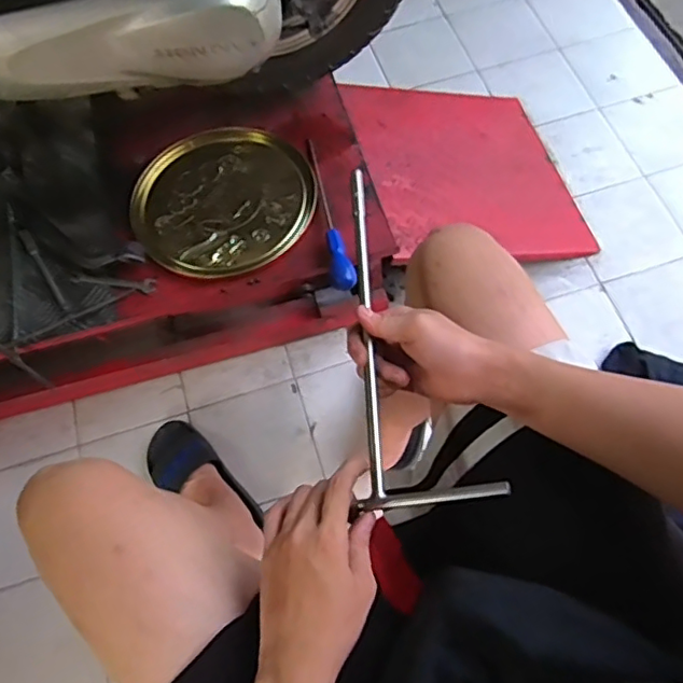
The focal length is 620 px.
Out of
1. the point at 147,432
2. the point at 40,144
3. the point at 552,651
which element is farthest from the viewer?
the point at 147,432

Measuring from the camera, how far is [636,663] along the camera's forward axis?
1.340ft

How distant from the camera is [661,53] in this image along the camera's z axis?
4.692 feet

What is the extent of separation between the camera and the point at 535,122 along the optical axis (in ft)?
4.439

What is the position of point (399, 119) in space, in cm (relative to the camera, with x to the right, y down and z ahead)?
(11.3, -43.5, 121.5)

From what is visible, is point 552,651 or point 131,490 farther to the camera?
point 131,490

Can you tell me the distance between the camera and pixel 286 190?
35.37 inches

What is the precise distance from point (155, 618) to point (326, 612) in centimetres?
13.5

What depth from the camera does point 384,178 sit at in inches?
44.47

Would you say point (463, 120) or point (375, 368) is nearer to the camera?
point (375, 368)

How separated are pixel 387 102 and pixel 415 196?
9.27 inches

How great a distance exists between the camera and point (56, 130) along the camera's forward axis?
988mm

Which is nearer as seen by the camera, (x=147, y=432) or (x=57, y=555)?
(x=57, y=555)

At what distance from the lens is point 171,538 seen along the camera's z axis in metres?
0.501

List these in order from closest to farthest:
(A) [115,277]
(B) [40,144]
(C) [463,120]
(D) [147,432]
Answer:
1. (A) [115,277]
2. (B) [40,144]
3. (D) [147,432]
4. (C) [463,120]

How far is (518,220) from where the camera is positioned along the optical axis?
3.905ft

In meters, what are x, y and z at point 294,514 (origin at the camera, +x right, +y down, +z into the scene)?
(-0.035, 0.130, 0.468)

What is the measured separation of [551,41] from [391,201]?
2.228ft

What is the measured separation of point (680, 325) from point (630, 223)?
231mm

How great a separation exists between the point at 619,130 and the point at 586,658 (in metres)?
1.199

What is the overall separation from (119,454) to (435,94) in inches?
37.20

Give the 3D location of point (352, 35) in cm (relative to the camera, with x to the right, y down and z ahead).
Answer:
(1.6, -42.3, 85.9)

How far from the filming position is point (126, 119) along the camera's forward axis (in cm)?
99.3
